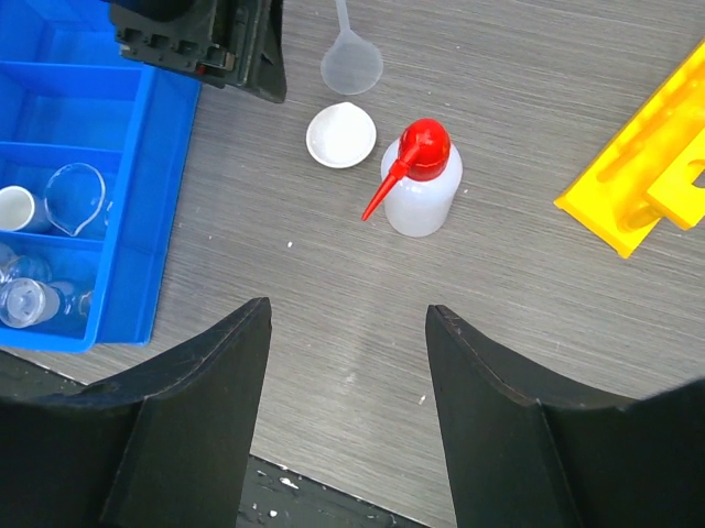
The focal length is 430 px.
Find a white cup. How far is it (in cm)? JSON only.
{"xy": [23, 211], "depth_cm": 40.3}
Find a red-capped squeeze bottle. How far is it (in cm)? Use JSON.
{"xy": [422, 164], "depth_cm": 27.2}
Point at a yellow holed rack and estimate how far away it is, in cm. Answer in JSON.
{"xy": [622, 211], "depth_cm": 37.1}
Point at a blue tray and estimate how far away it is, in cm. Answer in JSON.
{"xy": [77, 103], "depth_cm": 46.2}
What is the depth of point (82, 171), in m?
0.44
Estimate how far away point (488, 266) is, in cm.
39.0
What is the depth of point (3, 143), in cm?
39.4
